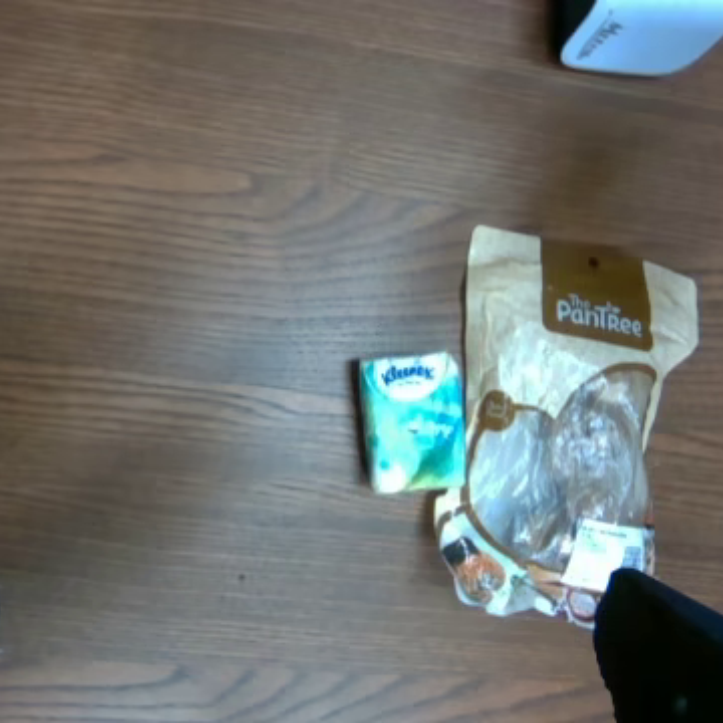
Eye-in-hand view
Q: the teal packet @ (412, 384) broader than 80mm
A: no
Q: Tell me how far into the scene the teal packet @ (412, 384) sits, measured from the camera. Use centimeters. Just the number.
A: 36.0
